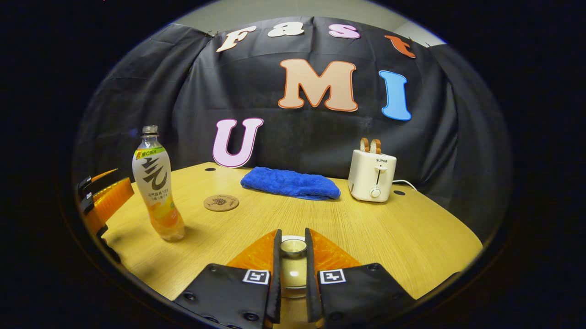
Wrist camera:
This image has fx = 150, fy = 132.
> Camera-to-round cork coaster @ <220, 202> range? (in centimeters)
33.6 centimetres
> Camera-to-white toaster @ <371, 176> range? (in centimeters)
40.9 centimetres
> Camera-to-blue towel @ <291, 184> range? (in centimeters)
48.9 centimetres
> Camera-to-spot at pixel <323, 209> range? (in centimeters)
37.8 centimetres
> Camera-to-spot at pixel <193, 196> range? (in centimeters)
34.6 centimetres
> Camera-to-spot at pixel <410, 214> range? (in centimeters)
31.9 centimetres
